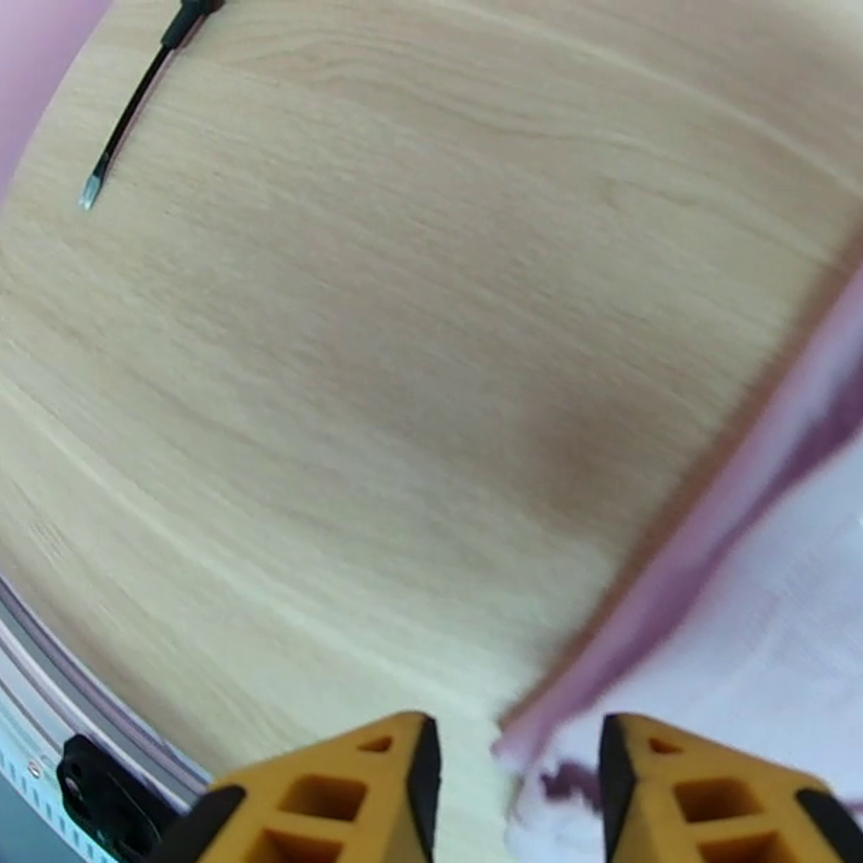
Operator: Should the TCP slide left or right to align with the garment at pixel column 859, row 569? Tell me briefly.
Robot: Right, no doubt.
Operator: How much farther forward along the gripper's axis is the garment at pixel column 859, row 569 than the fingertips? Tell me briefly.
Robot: Around 0.05 m forward.
